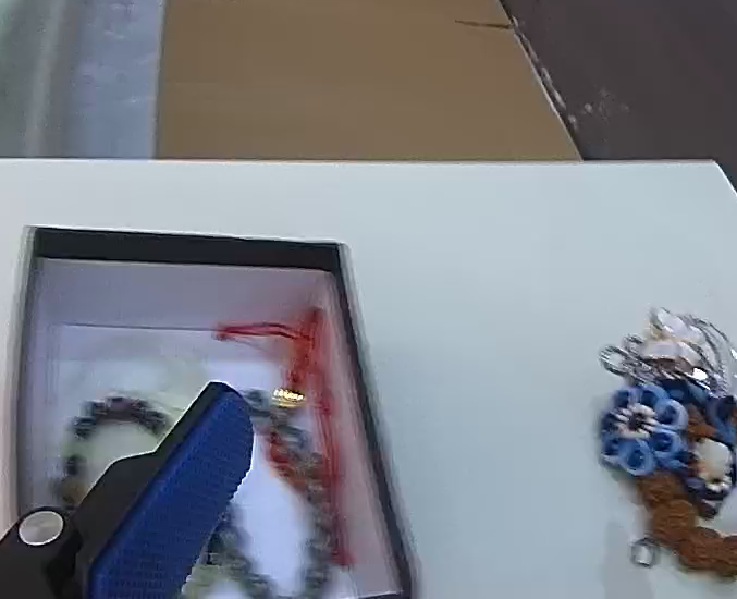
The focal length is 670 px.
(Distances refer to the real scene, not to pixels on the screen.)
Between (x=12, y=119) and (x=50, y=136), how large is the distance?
21.6 cm

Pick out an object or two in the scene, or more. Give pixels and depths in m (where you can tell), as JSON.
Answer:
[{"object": "red cord bracelet", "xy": [304, 361]}, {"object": "black jewelry box", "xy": [369, 416], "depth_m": 0.198}]

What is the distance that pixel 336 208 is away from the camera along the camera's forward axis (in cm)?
30.9

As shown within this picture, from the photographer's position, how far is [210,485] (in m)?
0.10

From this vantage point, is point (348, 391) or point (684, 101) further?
point (684, 101)

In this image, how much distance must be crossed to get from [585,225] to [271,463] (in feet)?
0.70

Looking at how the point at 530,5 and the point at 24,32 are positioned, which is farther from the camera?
the point at 530,5

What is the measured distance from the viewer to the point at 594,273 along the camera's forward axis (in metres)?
0.33

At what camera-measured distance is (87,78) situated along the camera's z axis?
35.28 inches

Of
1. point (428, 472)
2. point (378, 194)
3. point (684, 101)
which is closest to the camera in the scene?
point (428, 472)

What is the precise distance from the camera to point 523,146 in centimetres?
106.3

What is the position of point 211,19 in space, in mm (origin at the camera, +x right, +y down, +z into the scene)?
(-280, -453, 1036)

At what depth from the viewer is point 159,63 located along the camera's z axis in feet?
3.12

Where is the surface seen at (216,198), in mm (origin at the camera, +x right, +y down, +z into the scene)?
(-69, -43, 292)

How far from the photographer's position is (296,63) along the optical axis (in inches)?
40.59

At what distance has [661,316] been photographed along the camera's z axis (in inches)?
12.61

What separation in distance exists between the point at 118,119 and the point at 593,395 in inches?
31.37

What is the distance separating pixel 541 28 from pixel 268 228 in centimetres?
106.7
